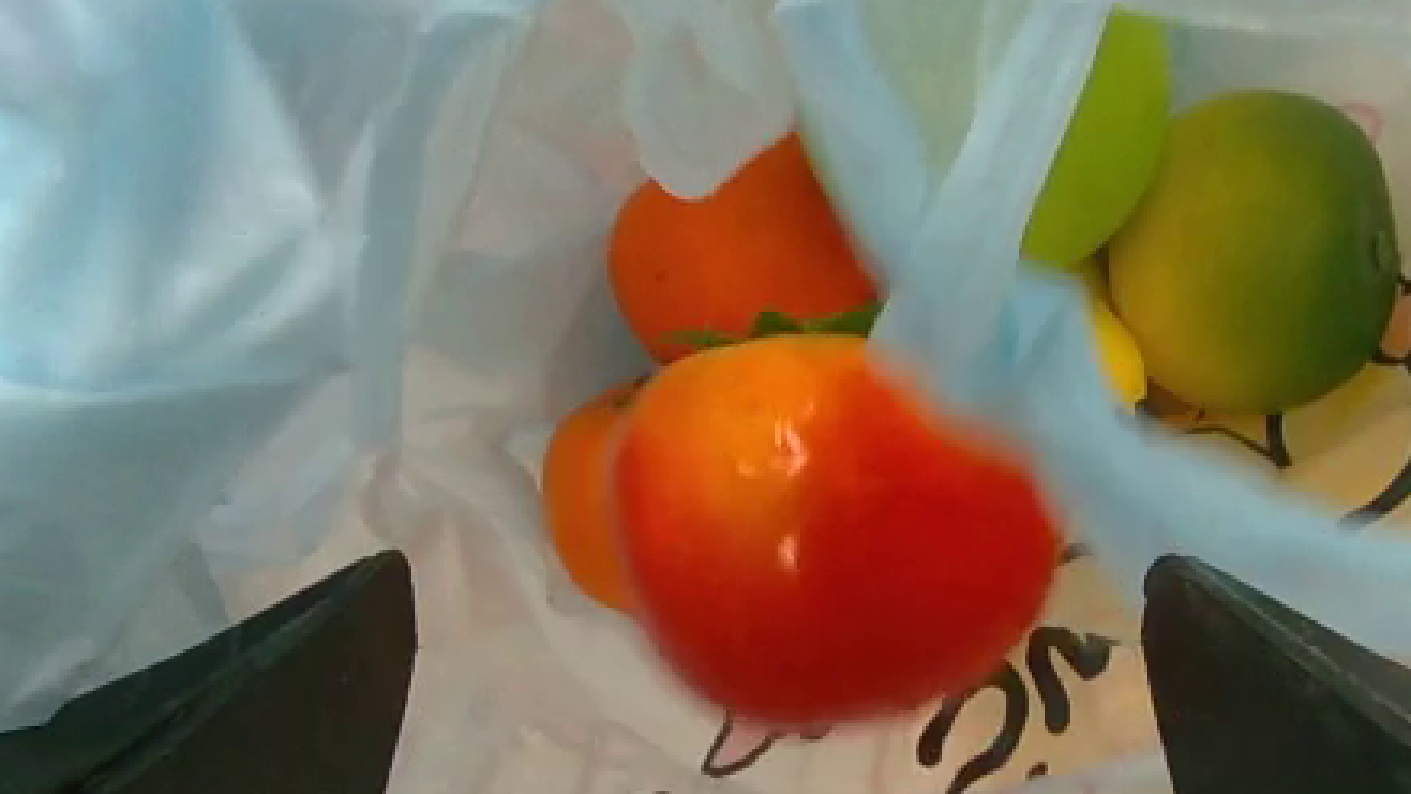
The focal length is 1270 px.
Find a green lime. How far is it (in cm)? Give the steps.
Position in the image: (1251, 268)
Opposite edges: (1228, 94), (1273, 409)
Apparent size = √((1273 − 1228)² + (409 − 94)²) = 318 px
Physical size ≈ 7.2 cm
Depth = focal length × physical size ÷ apparent size = 1270 × 7.2 ÷ 318 = 28.8 cm
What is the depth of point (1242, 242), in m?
0.273
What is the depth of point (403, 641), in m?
0.146
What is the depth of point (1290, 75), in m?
0.321
